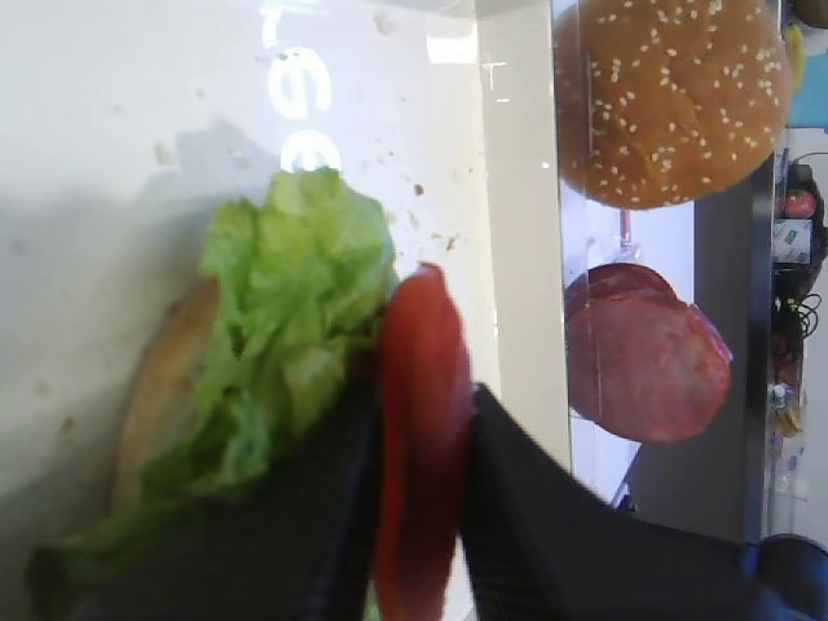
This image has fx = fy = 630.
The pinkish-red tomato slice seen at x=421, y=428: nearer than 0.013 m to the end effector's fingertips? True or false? false
